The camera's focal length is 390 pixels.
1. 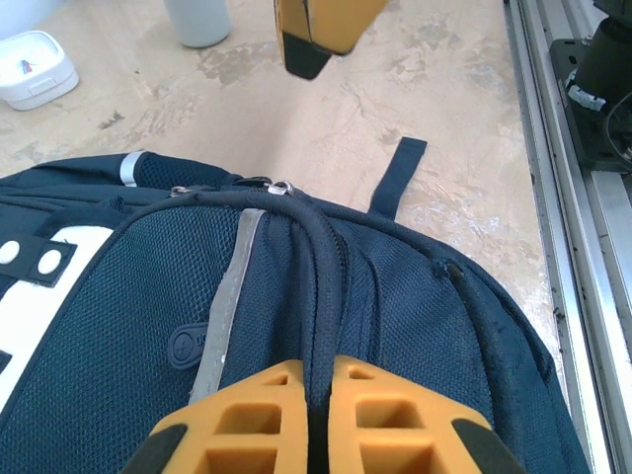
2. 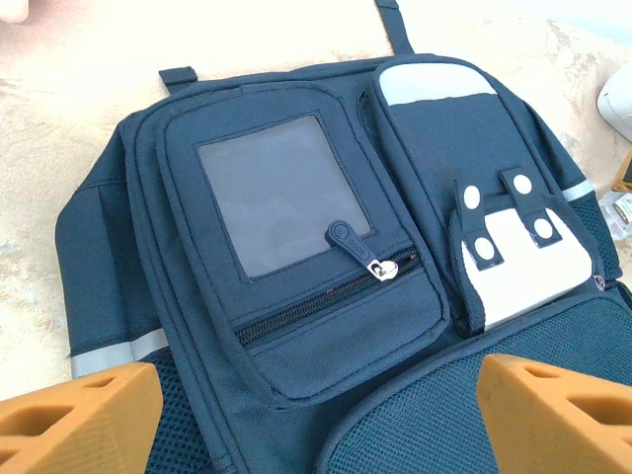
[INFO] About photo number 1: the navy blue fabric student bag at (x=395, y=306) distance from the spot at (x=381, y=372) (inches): 1.3
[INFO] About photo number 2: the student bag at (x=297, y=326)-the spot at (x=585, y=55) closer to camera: student bag at (x=297, y=326)
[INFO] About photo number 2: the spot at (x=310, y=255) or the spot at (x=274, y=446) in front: spot at (x=274, y=446)
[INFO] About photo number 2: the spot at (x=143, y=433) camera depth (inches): 3.4
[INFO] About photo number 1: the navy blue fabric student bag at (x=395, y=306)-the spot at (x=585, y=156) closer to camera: navy blue fabric student bag at (x=395, y=306)
